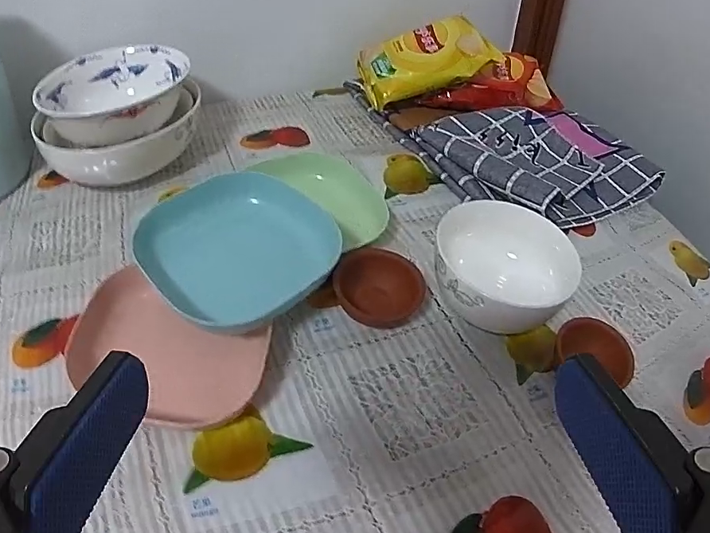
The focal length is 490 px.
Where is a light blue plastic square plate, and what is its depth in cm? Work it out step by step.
Pixel: (234, 251)
Endpoints: (160, 294), (314, 202)
Span in the image = √((314 - 160)² + (294 - 202)²) = 179 px
Physical span ≈ 13.9 cm
Distance from the camera = focal length · physical span / span in the image = 490 · 13.9 / 179 = 38.1 cm
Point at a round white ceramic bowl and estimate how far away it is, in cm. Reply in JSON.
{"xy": [509, 268], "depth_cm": 41.5}
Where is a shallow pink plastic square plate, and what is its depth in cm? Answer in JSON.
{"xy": [203, 377], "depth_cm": 31.6}
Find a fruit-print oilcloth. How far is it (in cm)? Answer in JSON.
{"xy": [398, 524], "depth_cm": 25.5}
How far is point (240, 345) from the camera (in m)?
0.334
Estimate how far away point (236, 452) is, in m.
0.282
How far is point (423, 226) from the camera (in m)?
0.471
